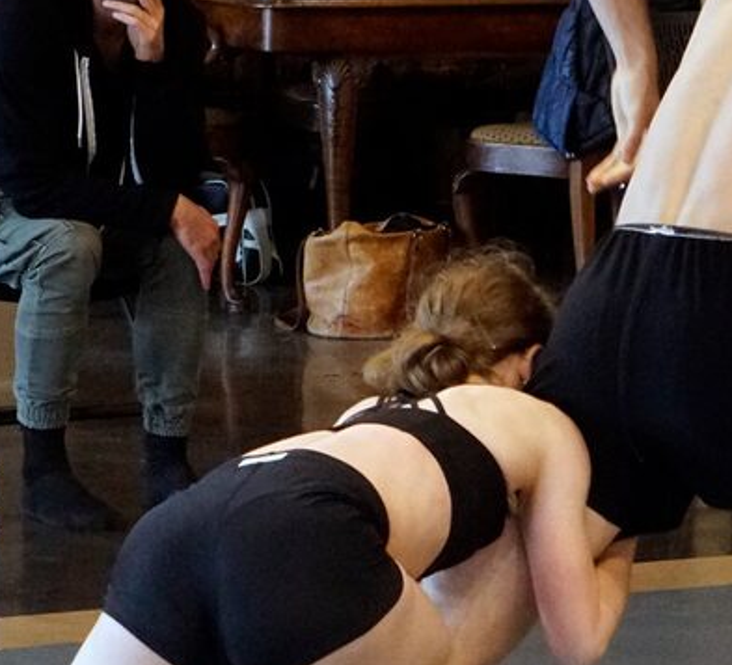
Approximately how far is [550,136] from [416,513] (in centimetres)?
794

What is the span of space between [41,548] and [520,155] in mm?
4578

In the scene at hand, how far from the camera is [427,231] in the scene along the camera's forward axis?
13.2 m

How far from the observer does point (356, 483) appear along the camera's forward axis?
173 inches

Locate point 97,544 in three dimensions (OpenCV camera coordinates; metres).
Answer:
(-0.46, 0.37, 8.48)

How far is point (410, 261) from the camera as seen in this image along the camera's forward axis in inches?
513

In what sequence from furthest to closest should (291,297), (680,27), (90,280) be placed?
(291,297) → (680,27) → (90,280)

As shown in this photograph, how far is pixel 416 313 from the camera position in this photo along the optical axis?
16.0 feet

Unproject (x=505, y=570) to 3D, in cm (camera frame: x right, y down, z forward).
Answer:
(13, 23, 473)

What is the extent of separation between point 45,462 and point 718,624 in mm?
1763

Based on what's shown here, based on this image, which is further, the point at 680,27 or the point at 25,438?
the point at 680,27

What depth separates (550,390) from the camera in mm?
4808

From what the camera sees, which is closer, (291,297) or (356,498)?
(356,498)

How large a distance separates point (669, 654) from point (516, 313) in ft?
7.87

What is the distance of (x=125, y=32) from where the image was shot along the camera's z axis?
903cm

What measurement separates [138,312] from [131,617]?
15.8 ft

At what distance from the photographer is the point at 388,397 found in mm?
4779

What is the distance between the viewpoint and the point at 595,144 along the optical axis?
1229 centimetres

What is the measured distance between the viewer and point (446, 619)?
4.73 meters

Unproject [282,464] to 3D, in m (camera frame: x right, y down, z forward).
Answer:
(-0.08, 0.12, 4.41)

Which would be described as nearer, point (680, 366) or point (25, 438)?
point (680, 366)

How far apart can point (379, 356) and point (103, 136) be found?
4.18 metres

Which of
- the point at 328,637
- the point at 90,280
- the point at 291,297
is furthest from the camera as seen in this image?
the point at 291,297
